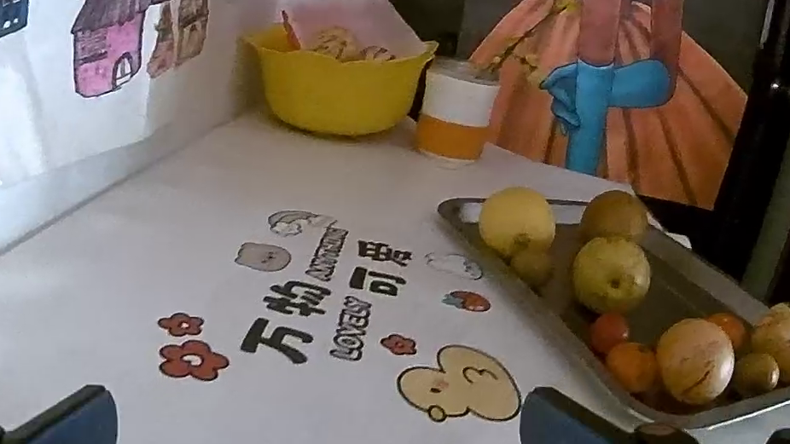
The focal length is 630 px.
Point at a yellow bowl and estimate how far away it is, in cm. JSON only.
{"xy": [320, 95], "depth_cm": 63.8}
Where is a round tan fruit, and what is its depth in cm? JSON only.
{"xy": [694, 353], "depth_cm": 27.2}
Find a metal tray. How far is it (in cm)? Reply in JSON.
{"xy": [685, 287], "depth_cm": 42.9}
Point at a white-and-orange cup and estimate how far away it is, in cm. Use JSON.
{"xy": [457, 106], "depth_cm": 65.0}
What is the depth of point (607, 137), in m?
1.031
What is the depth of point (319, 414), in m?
0.253
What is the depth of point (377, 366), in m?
0.294
